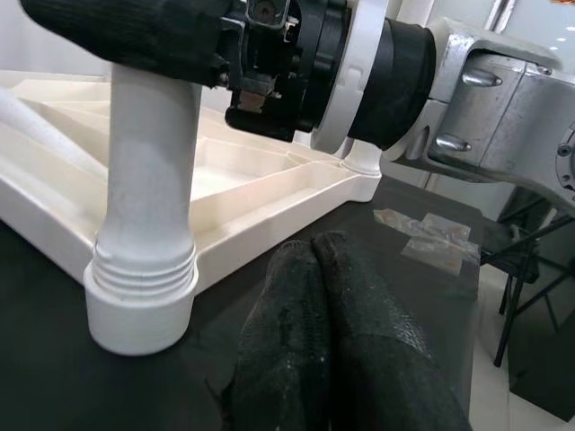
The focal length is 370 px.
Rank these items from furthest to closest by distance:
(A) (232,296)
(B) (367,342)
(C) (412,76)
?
(A) (232,296) → (C) (412,76) → (B) (367,342)

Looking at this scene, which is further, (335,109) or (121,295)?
(121,295)

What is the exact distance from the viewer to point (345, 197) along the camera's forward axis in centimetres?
44.9

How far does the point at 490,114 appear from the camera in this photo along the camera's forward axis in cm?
13.0

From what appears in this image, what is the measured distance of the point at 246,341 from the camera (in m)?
0.064

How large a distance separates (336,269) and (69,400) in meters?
0.153

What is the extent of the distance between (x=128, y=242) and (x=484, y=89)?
0.161 meters

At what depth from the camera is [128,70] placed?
138 millimetres

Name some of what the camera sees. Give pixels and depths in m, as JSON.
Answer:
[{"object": "ribbed collar", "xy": [145, 268], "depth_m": 0.175}]

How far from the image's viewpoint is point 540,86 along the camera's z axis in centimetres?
12.3

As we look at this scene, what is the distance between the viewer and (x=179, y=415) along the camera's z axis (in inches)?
6.56

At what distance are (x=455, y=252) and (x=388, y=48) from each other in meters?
0.344

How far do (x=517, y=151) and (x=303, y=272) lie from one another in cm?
10.6

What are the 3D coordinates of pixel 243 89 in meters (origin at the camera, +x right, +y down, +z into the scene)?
(-0.017, -0.044, 0.127)

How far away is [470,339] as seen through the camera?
279mm

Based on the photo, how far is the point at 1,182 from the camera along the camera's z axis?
0.235 m

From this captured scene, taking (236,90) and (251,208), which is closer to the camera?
(236,90)

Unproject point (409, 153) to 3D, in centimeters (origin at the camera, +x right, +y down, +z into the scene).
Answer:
(4.6, -2.5, 14.4)
